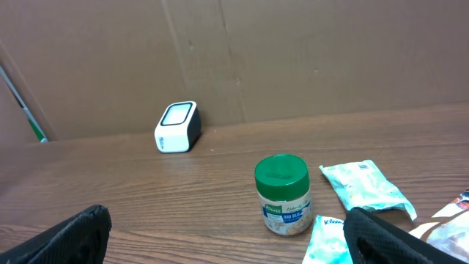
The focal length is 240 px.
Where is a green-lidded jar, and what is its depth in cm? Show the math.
Position in the image: (281, 171)
Edge pixels: (278, 154), (289, 234)
Apparent size = √((289 - 278)² + (234 - 154)²) = 81 px
Physical size ≈ 10.1 cm
Depth = focal length × physical size / apparent size = 240 × 10.1 / 81 = 29.9 cm
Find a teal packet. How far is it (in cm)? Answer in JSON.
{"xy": [363, 189], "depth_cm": 30.7}
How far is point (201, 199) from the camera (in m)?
0.404
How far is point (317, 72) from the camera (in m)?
0.552
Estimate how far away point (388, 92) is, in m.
0.533
